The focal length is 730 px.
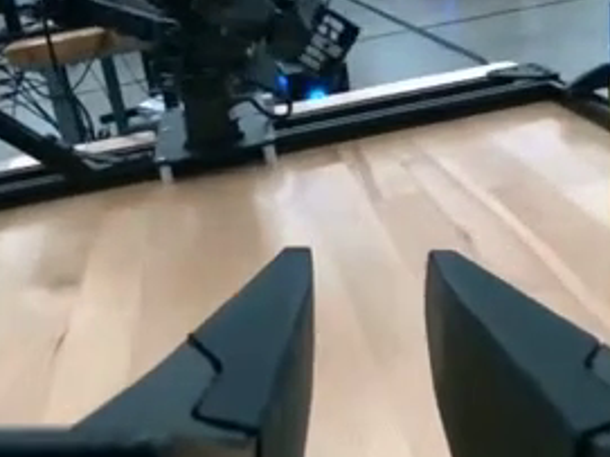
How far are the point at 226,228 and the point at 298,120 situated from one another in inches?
9.00

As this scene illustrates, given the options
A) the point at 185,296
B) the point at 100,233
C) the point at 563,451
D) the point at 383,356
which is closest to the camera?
the point at 563,451

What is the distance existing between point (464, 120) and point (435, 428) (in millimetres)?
464

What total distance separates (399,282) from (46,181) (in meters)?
0.42

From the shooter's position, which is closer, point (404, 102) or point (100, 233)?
point (100, 233)

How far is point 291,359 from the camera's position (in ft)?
0.25

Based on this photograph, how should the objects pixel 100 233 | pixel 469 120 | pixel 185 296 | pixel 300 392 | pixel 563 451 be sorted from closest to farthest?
pixel 563 451 → pixel 300 392 → pixel 185 296 → pixel 100 233 → pixel 469 120

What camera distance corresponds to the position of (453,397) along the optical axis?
0.09 meters

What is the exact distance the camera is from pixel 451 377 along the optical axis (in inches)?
3.71

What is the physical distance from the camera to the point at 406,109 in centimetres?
78.1

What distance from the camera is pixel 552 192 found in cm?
57.2

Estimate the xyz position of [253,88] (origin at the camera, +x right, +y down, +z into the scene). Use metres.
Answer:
(-0.052, -0.141, 0.729)

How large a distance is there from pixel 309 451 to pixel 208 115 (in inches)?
17.50

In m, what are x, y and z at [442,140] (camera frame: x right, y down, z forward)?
(0.136, -0.088, 0.719)

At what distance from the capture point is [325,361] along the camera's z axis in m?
0.42

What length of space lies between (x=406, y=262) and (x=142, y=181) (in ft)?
1.12

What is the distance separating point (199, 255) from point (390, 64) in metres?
3.44

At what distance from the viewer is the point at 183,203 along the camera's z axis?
0.67m

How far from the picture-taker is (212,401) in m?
0.06

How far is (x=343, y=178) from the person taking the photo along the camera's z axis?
2.187 ft

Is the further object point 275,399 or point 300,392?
point 300,392

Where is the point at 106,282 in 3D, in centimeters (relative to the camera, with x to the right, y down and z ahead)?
(-14.8, 4.0, 55.3)

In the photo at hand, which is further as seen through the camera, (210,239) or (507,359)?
(210,239)
